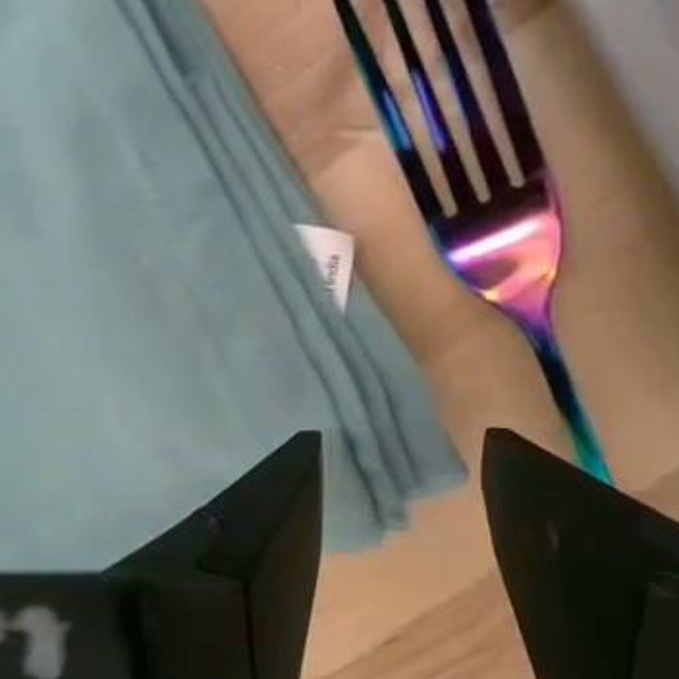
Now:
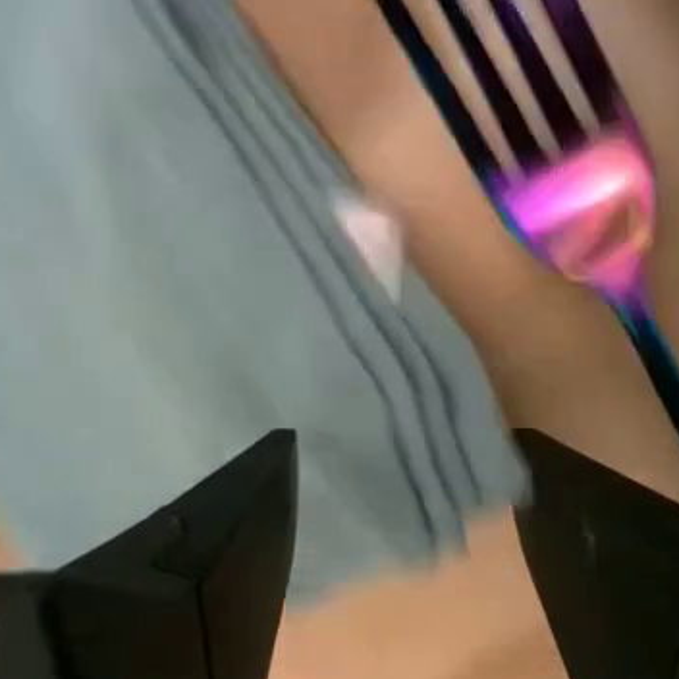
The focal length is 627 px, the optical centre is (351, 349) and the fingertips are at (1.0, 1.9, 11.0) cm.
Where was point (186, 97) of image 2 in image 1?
[162, 100]
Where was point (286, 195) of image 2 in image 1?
[255, 210]
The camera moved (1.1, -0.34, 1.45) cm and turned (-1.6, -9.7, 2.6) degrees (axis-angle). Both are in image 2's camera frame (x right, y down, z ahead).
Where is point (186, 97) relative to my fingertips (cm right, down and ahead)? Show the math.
Match in image 1: (162, 100)
Lens distortion: small
Corrected for the turn = (162, 100) rotated by (1.6, 9.7, -2.6) degrees = (261, 95)
Parallax in x = 261 - 186 = 75 px
Pixels from centre = 261 - 351 = -90 px
Depth = (focal length × move right - pixels from centre × move ahead) / parallax = (627 × 1.1 - (-90) × 1.45) / 75 = (689.7 - (-130.5)) / 75 = 820.2 / 75 = 10.9 cm
Right of the camera = (x - centre x) × depth / focal length = (186 - 351) × 10.9 / 627 = -2.9 cm
Down from the camera = (y - centre y) × depth / focal length = (97 - 349) × 10.9 / 627 = -4.4 cm
From the fingertips = (right, down, depth) - fingertips = (-2.9, -4.4, 10.9) - (1.0, 1.9, 11.0) = (-3.9, -6.3, -0.1) cm
Between the fingers? no
